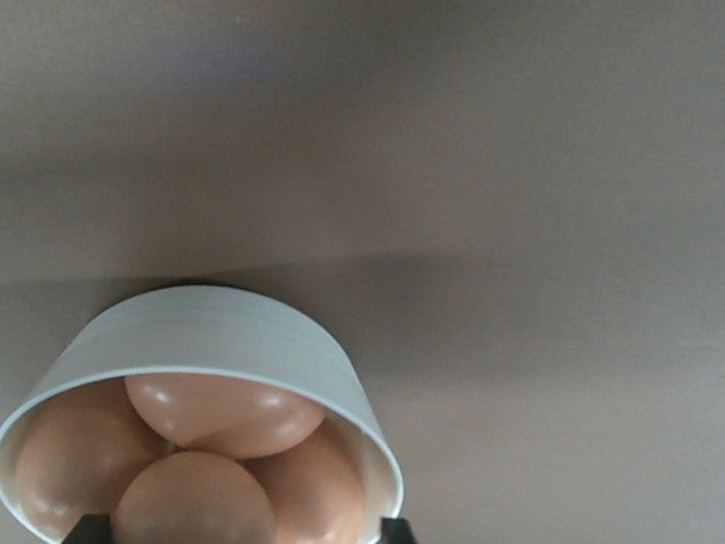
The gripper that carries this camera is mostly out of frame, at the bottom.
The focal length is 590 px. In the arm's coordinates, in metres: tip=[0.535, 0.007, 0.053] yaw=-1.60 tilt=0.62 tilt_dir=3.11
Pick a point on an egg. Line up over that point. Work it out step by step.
Egg: at (235, 418)
Where the gripper would land: (252, 479)
Error right in the picture: about -0.003 m
Error up in the picture: about 0.034 m
Picture right, in the arm's axes = (cos(yaw), sin(yaw)) = (cos(-1.60), sin(-1.60)) = (-0.029, -1.000)
Picture up, in the arm's axes = (-sin(yaw), cos(yaw)) = (1.000, -0.029)
Move = error right * picture right + error up * picture up = -0.003 * (-0.029, -1.000) + 0.034 * (1.000, -0.029) = (0.034, 0.002) m
Target = tip + move = (0.535, 0.007) + (0.034, 0.002) = (0.569, 0.009) m
Distance to move = sqrt(0.034^2 + 0.002^2) = 0.034 m
Lined up before moving (within 0.02 m)? 0.034 >= 0.02, so no
